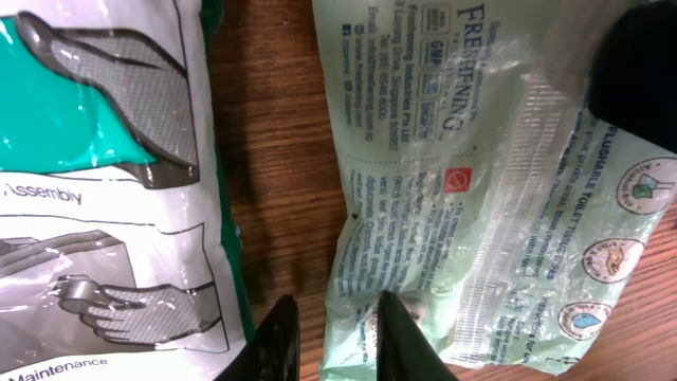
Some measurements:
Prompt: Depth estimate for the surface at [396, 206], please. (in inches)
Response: Roughly 3.6 inches from the viewpoint.

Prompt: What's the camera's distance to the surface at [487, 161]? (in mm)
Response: I'd estimate 90 millimetres.

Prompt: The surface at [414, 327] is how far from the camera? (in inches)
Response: 3.0 inches or so.

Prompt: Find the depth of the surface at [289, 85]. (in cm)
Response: Approximately 7.5 centimetres.

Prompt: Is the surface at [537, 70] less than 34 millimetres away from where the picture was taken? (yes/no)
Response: no

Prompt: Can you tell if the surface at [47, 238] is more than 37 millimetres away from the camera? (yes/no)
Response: yes

